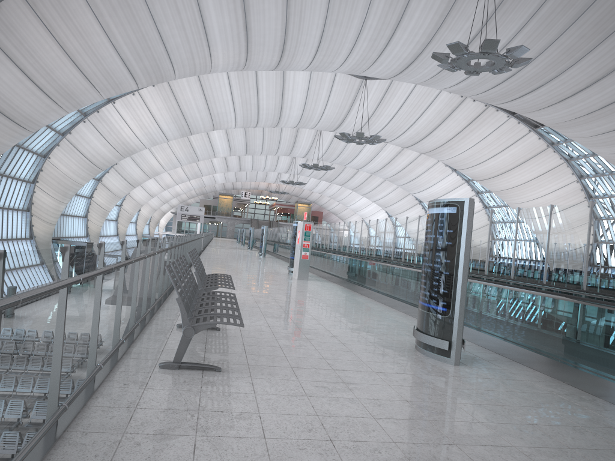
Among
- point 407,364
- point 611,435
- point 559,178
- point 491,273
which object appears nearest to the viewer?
point 611,435

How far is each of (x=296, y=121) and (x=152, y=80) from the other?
1978cm

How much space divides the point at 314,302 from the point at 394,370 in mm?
5431

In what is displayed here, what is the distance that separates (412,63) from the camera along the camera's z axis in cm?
3069

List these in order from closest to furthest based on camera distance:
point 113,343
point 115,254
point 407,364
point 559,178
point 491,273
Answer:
point 115,254, point 113,343, point 407,364, point 491,273, point 559,178

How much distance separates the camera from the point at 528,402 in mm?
4678

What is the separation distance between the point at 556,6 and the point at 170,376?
2741cm

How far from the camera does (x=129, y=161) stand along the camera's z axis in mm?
59504

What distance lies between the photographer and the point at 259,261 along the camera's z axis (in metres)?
26.0

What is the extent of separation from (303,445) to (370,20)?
26412mm

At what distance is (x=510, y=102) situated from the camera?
1343 inches

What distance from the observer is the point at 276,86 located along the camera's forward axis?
42.2 m

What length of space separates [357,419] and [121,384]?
71.1 inches

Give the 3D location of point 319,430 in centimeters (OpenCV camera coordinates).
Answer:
(8, 131, 349)

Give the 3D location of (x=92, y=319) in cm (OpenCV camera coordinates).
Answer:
(-163, 68, 405)

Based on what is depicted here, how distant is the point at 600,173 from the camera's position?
144ft

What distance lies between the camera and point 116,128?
4209 cm

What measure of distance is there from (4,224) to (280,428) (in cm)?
4078

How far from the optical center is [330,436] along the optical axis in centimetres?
339

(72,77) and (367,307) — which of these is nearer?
(367,307)

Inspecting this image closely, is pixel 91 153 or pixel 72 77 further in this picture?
pixel 91 153

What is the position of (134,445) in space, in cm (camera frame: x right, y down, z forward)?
(-96, 120, 297)

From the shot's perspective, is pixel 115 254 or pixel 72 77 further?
pixel 72 77
